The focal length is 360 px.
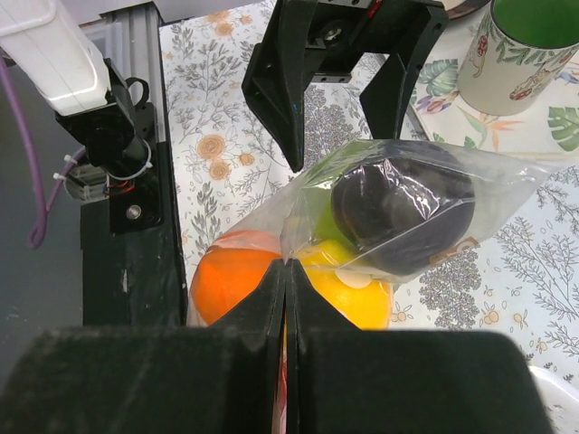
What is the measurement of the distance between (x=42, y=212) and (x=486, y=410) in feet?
1.867

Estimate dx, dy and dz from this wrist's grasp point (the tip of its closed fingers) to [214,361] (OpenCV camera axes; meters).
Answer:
(-0.005, -0.006, -0.117)

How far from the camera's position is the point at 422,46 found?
0.278m

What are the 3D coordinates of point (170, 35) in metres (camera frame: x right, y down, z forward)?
(-0.195, -0.303, 0.575)

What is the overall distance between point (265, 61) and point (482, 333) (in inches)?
10.42

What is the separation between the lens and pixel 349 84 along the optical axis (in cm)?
50.1

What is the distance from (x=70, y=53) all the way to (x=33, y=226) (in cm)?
27.4

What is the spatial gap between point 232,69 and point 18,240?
381 mm

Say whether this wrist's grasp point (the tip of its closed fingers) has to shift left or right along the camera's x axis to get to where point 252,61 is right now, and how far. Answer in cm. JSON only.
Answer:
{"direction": "left", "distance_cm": 2.6}

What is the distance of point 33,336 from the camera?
1.378 ft

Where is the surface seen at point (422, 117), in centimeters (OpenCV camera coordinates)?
(17.3, -13.6, 46.4)

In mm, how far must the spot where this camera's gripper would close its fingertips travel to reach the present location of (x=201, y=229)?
316

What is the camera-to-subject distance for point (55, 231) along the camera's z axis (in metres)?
0.468

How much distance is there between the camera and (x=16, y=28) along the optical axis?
27.2cm

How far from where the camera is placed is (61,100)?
1.091 feet

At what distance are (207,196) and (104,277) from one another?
0.161 m

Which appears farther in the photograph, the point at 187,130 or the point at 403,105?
the point at 187,130

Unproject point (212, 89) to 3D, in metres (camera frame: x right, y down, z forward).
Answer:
(-0.115, -0.194, 0.525)

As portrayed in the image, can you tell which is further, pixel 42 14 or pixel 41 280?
pixel 41 280

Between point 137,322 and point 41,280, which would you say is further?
point 41,280

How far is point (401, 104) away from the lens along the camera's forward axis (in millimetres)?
299

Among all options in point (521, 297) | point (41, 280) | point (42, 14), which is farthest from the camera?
point (41, 280)

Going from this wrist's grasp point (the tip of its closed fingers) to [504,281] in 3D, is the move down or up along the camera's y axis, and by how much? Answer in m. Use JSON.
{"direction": "down", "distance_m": 0.047}

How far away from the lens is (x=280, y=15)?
219 mm

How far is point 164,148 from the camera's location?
500 millimetres

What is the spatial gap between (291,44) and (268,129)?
73mm

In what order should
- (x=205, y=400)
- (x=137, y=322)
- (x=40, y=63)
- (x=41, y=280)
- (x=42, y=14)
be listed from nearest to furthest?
(x=205, y=400) < (x=42, y=14) < (x=40, y=63) < (x=137, y=322) < (x=41, y=280)
